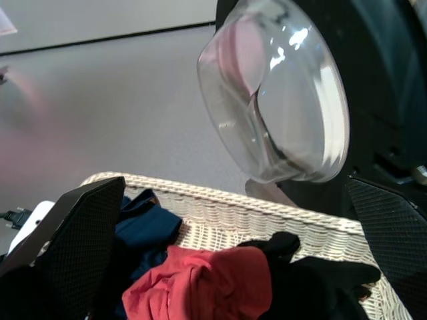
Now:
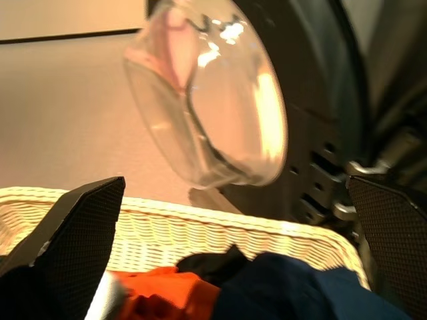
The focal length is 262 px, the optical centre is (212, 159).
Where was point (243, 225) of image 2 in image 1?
[302, 219]
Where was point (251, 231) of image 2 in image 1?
[310, 225]
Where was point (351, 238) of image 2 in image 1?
hidden
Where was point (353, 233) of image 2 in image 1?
hidden
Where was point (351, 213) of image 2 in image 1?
hidden
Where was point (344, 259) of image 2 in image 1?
hidden
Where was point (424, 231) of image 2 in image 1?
on the gripper
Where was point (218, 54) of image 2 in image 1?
[284, 58]
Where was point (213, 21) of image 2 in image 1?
[281, 29]
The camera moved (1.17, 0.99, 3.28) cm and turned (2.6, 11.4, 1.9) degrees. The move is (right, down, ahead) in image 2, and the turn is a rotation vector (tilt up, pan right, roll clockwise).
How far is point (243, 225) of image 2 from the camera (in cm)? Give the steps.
In image 1: (302, 219)
Lens distortion: small
With the camera's turn undone = (302, 219) rotated by (-2.6, -11.4, -1.9) degrees = (249, 226)
Parallax in x = 249 − 243 = 6 px, too small to triangulate
Depth by eye ≈ 27.5 cm
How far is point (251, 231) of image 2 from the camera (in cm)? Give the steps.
In image 1: (310, 225)
Lens distortion: small
With the camera's turn undone = (310, 225) rotated by (-2.6, -11.4, -1.9) degrees = (257, 232)
Parallax in x = 257 − 251 = 6 px, too small to triangulate
Depth by eye ≈ 27.5 cm
